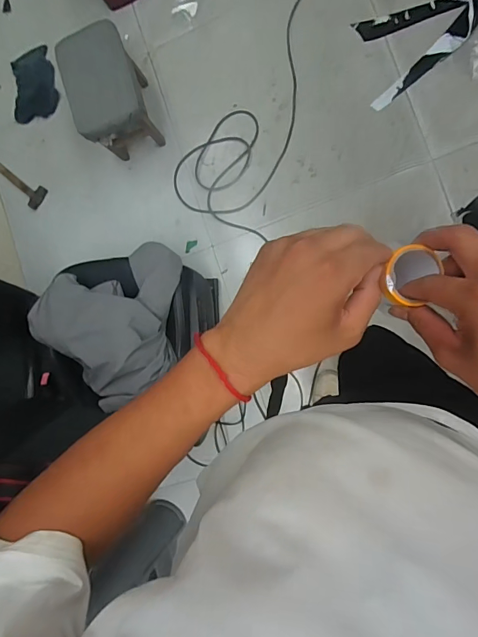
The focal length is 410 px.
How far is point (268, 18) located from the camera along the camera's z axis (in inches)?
52.83

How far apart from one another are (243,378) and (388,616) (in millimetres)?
152

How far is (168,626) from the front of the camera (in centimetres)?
19.3

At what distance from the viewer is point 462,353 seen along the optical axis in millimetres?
282

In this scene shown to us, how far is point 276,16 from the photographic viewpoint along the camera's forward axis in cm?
134.0

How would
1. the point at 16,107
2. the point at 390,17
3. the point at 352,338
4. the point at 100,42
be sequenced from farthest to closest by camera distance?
the point at 16,107 > the point at 390,17 > the point at 100,42 > the point at 352,338

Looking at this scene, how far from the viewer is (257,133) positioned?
4.655 feet

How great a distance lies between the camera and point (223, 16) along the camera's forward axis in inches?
54.13

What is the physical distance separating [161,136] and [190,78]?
230mm

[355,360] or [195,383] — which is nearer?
[195,383]

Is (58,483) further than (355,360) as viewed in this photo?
No

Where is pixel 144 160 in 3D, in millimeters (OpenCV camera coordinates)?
(-354, -590, 1516)

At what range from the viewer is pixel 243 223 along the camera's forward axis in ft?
4.707

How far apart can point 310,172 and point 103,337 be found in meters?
0.871

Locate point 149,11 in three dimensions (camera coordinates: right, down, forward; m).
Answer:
(-0.328, -1.126, 1.490)

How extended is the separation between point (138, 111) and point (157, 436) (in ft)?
4.106

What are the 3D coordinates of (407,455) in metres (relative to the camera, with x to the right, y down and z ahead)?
(0.121, 0.098, 0.291)

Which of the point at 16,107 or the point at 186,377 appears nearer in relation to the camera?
the point at 186,377

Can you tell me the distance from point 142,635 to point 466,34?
1.726 metres

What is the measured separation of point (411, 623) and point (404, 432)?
0.540 feet

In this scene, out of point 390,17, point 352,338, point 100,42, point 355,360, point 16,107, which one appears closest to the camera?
point 352,338

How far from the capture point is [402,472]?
0.273 m

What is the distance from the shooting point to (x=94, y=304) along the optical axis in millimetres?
1200
